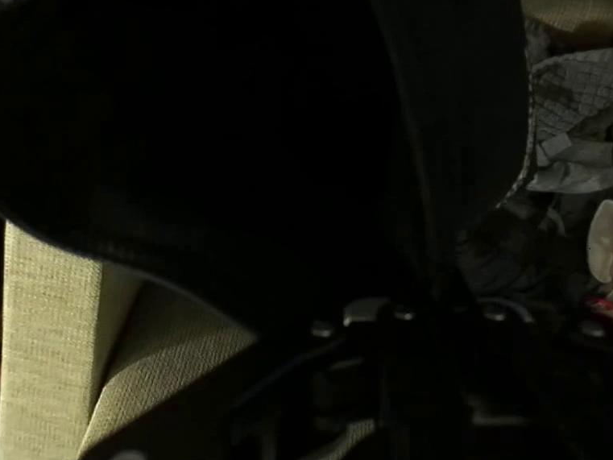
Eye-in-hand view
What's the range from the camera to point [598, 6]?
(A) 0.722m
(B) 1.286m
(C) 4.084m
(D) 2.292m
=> A
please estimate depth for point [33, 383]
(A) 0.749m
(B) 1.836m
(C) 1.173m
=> A
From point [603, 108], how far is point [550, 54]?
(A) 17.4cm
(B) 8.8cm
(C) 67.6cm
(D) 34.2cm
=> B
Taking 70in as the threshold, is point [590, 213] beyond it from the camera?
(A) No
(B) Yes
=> A
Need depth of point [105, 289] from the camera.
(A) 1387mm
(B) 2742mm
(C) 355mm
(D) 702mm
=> D
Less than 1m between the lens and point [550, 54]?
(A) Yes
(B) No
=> A
